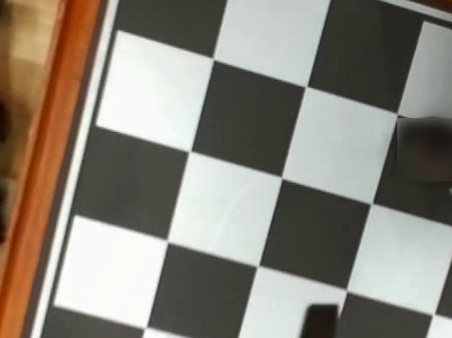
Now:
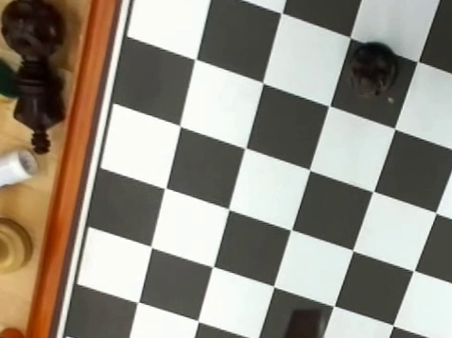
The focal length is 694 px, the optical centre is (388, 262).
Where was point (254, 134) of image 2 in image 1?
[270, 246]
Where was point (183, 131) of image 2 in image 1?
[172, 248]
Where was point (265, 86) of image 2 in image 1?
[284, 181]
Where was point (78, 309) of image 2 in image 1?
out of view
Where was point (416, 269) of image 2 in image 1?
out of view
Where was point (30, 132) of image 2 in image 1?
out of view
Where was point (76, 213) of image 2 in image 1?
out of view
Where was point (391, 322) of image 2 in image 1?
out of view
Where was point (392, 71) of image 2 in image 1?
out of view
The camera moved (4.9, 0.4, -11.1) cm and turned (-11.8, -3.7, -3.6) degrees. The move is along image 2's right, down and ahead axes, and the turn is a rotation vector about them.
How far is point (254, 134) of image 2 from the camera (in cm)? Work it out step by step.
Match in image 1: (270, 246)
Lens distortion: small
Corrected for the turn = (270, 246) rotated by (11.8, 3.7, 3.6) degrees = (319, 95)
Shift in x = 319 - 254 = 65 px
Pixels from centre = 319 - 388 = -69 px
Depth = (focal length * move right - pixels from centre * move ahead) / shift = (694 * 4.9 - (-69) * (-11.1)) / 65 = (3400.6 - 765.9) / 65 = 2634.7 / 65 = 40.5 cm
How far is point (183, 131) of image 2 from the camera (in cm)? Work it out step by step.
Match in image 1: (172, 248)
Lens distortion: small
Corrected for the turn = (172, 248) rotated by (11.8, 3.7, 3.6) degrees = (221, 92)
Shift in y = 92 - 131 = -39 px
Pixels from centre = 92 - 262 = -170 px
Depth = (focal length * move down - pixels from centre * move ahead) / shift = (694 * 0.4 - (-170) * (-11.1)) / (-39) = (277.6 - 1887) / (-39) = -1609.4 / (-39) = 41.3 cm
